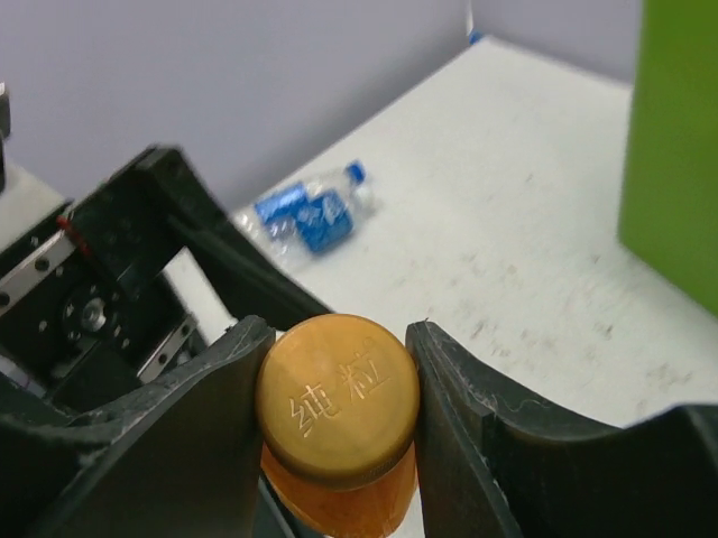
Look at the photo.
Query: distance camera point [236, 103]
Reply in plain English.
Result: 73 centimetres or so.
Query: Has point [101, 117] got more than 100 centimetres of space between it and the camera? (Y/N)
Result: N.
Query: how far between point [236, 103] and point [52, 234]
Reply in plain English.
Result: They're about 58 centimetres apart.
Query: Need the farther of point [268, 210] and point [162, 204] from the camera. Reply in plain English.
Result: Point [268, 210] is more distant.
